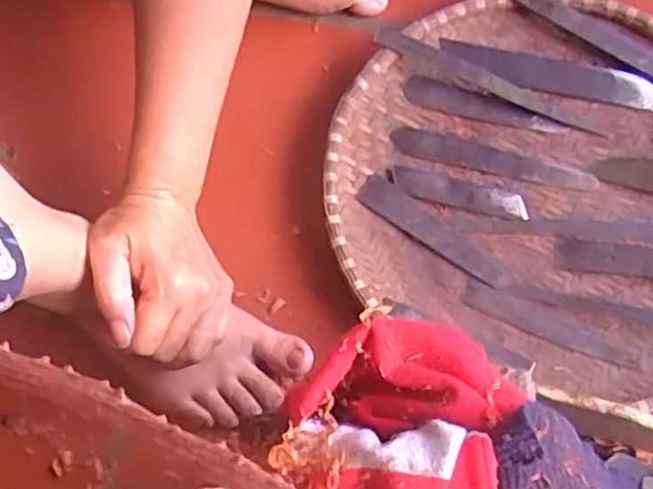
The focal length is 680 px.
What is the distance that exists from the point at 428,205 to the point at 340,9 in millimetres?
177

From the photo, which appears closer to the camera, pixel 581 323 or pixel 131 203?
pixel 131 203

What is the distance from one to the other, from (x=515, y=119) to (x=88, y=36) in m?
0.356

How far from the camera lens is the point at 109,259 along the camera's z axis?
0.414 metres

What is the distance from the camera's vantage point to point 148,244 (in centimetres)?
42.1

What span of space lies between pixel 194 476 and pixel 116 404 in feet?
0.872

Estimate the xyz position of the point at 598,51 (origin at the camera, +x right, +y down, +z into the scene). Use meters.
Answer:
(0.217, -0.149, 0.561)

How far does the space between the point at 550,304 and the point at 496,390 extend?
0.191 metres

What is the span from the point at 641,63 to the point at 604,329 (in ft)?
0.715

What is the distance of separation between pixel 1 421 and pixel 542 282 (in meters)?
0.399

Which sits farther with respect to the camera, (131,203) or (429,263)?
(429,263)

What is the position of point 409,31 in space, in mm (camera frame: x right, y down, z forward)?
(66, -161, 561)

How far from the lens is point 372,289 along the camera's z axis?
1.629ft

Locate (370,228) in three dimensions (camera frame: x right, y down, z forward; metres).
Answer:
(0.034, -0.010, 0.519)

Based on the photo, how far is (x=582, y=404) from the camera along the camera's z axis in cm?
35.2

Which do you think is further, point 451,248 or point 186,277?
point 451,248

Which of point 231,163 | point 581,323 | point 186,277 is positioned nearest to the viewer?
point 186,277

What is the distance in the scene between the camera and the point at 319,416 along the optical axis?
12.99 inches

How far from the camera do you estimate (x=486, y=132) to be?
549 millimetres

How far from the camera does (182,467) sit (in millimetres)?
467

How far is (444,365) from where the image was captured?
1.079 ft

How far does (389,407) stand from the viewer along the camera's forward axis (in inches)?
13.20

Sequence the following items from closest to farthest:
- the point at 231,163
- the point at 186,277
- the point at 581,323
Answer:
the point at 186,277
the point at 581,323
the point at 231,163
